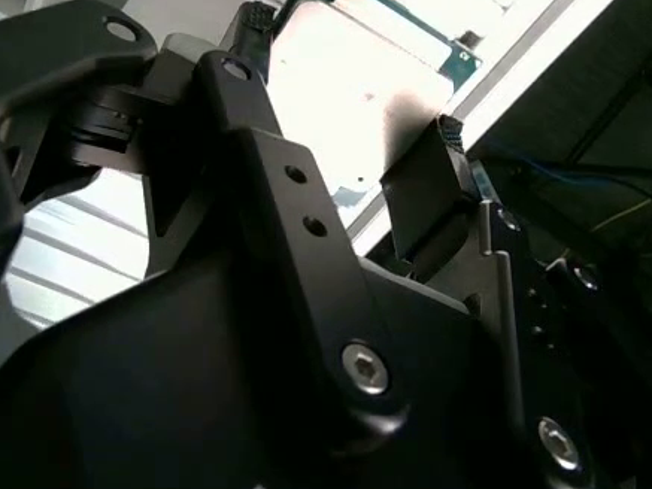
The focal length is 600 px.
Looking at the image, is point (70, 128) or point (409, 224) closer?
point (70, 128)

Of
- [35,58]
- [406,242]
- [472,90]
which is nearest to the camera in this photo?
[35,58]

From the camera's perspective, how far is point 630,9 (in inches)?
42.28

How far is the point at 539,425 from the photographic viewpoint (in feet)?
0.27

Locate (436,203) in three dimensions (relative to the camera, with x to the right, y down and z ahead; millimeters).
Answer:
(26, -10, 142)

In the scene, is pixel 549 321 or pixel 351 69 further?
pixel 351 69

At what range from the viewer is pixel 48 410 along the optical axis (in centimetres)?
5.6

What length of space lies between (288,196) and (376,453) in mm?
37

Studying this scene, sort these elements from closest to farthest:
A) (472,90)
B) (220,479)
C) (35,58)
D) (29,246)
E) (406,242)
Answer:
(220,479), (35,58), (406,242), (472,90), (29,246)

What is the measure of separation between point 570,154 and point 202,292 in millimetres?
1339

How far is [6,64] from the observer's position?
81mm

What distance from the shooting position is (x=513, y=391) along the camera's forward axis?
0.09 metres

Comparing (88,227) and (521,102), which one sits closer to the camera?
(88,227)

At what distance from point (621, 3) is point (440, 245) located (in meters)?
1.14

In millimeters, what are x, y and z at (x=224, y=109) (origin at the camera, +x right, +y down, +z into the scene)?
(-17, -23, 100)

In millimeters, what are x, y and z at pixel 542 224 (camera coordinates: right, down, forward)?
(501, -48, 1399)

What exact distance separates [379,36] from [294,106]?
0.03 m

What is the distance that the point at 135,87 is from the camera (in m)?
0.10

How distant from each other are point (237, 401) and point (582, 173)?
51.05 inches

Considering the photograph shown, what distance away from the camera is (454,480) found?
0.249 feet

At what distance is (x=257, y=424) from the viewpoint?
0.221ft

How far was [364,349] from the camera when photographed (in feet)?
0.24

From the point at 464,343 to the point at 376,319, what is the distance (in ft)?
0.09
